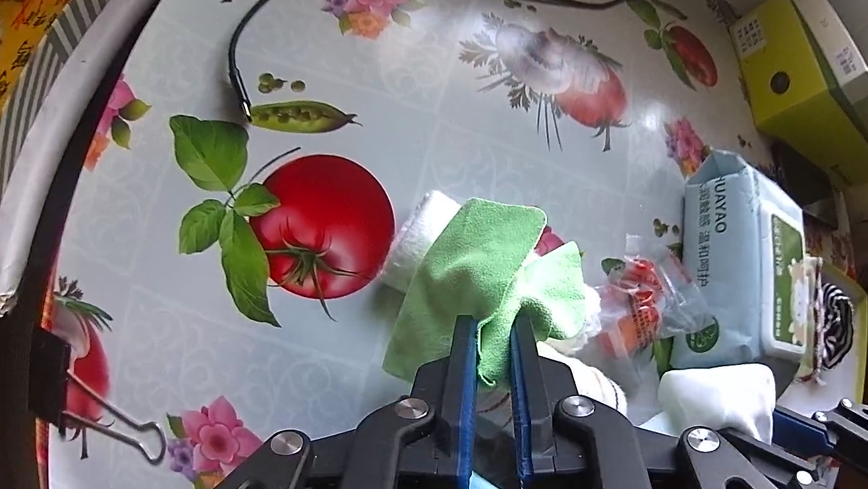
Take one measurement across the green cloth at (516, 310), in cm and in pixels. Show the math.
Real size ≈ 5.9 cm
Opposite edges: (415, 273), (577, 333)
Apparent size = √((577 − 415)² + (333 − 273)²) = 173 px
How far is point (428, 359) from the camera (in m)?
0.137
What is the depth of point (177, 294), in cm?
14.0
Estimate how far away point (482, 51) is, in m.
0.228
